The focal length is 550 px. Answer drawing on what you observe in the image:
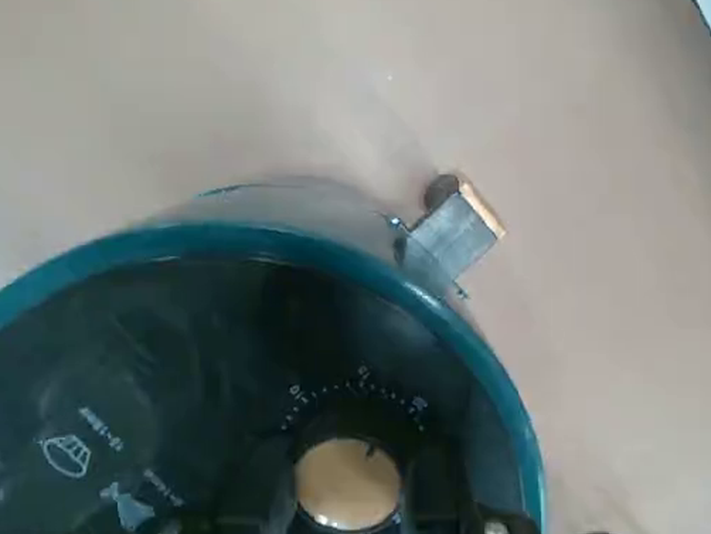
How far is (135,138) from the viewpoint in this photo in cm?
41.1

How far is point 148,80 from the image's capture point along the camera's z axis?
40.4cm

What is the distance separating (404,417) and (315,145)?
288mm

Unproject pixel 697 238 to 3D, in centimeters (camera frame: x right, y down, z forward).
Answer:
(27.3, -2.3, 42.2)

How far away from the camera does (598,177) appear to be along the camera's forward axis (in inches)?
16.31

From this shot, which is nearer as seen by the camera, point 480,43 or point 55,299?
point 55,299

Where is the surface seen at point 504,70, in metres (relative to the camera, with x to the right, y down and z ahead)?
(0.110, -0.144, 0.402)

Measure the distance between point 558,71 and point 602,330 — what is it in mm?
206

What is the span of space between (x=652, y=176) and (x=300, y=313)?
36.2cm

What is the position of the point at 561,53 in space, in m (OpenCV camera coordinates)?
(0.152, -0.157, 0.399)

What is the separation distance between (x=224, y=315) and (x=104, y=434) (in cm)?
5.4

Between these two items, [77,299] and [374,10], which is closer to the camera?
[77,299]

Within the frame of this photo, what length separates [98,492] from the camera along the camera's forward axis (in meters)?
0.172

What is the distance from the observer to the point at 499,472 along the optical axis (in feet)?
0.556

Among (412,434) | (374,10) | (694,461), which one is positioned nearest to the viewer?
(412,434)

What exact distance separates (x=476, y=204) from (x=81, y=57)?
30.5 cm

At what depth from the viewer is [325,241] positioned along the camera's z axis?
16.1 centimetres

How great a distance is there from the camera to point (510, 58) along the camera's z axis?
400 millimetres

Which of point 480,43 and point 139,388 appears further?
point 480,43

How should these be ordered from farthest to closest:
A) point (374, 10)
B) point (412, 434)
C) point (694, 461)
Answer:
1. point (694, 461)
2. point (374, 10)
3. point (412, 434)

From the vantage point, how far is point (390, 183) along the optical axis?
0.415m

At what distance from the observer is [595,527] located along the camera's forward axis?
46.4 cm

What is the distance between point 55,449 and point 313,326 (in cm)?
8.9
